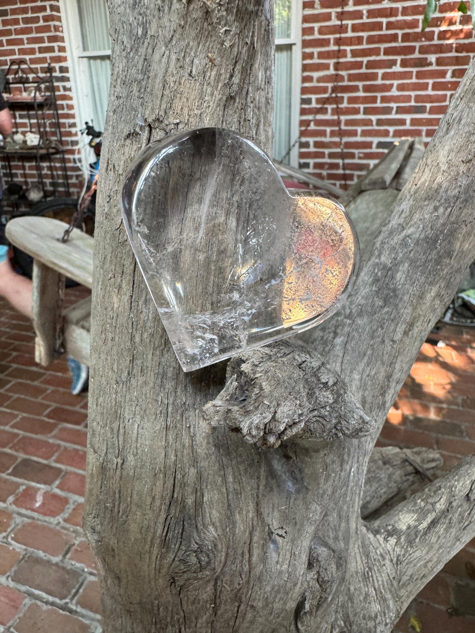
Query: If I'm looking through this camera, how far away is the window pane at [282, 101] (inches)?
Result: 153.4 inches.
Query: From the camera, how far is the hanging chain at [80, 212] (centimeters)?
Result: 216.8 centimeters.
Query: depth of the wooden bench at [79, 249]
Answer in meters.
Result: 2.155 meters.
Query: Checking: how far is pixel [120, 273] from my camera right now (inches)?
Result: 49.0 inches.
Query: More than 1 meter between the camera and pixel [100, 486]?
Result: Yep.
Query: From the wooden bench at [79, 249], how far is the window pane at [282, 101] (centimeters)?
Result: 218.7 centimeters.
